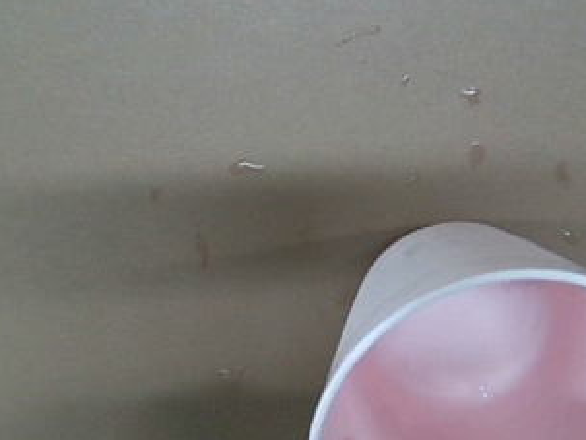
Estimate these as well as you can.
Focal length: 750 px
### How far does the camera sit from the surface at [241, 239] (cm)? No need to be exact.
21 centimeters

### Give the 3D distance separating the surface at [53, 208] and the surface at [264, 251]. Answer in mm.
60 millimeters

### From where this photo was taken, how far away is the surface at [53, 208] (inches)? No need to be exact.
8 inches

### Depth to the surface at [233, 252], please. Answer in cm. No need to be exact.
21 centimeters

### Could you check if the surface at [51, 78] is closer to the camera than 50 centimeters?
yes

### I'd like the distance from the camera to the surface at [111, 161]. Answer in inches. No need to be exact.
8 inches

